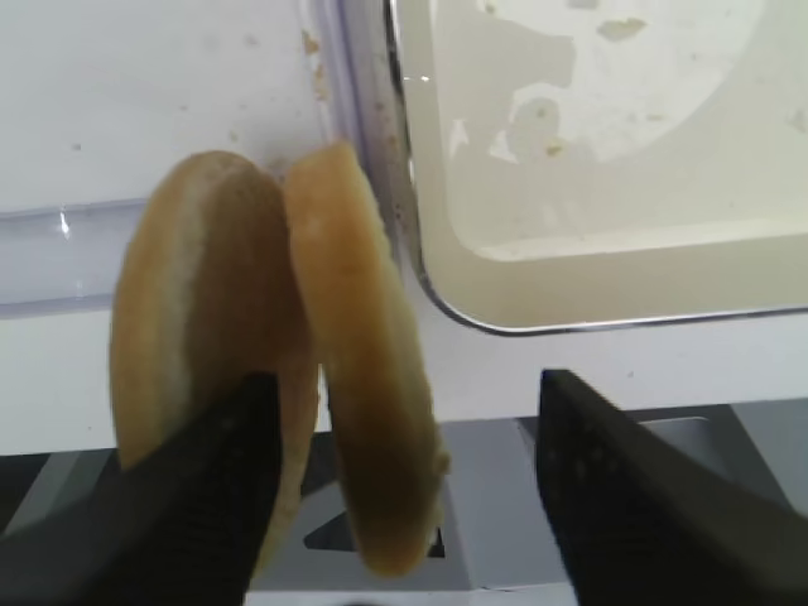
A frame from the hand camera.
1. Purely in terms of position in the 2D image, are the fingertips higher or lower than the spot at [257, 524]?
higher
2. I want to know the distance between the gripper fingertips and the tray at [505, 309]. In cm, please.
6.8 cm
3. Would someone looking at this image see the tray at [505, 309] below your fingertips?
no
